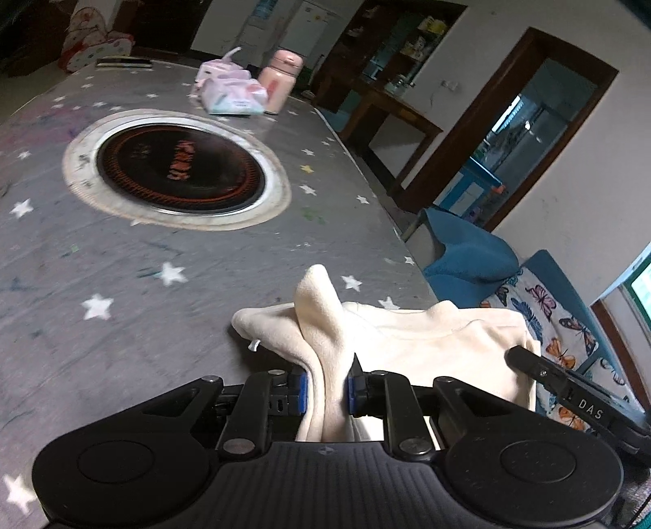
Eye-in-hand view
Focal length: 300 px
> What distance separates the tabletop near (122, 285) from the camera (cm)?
19.1 cm.
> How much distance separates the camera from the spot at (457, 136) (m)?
1.977 m.
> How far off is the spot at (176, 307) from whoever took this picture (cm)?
20.6 cm.
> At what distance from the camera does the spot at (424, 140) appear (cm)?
219.1 cm.
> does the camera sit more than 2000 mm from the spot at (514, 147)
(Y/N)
Y.
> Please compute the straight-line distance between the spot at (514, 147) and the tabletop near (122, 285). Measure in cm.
408.2 cm.
